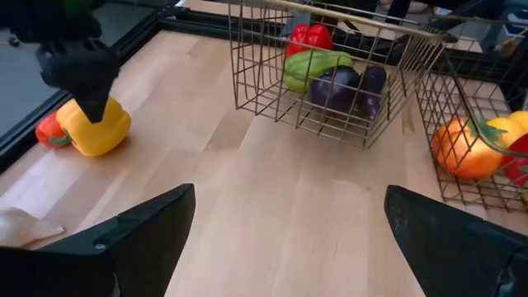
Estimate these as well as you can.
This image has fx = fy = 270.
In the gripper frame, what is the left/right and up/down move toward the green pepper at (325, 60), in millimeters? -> right: 58 / up: 48
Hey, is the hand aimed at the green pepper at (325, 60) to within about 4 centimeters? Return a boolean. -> false
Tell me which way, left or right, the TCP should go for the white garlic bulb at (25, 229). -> left
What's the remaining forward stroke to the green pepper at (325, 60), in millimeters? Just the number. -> 234
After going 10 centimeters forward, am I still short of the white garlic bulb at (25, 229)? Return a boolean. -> true
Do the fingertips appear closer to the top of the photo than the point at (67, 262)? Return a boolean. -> true
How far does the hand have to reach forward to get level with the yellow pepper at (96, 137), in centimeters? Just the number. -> 23.0
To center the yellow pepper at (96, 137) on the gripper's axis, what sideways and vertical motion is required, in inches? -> left: 9.1 / down: 1.8
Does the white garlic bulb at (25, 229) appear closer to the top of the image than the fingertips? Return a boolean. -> false
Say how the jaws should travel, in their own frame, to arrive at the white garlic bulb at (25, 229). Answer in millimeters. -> left: 260 / down: 114 / forward: 131
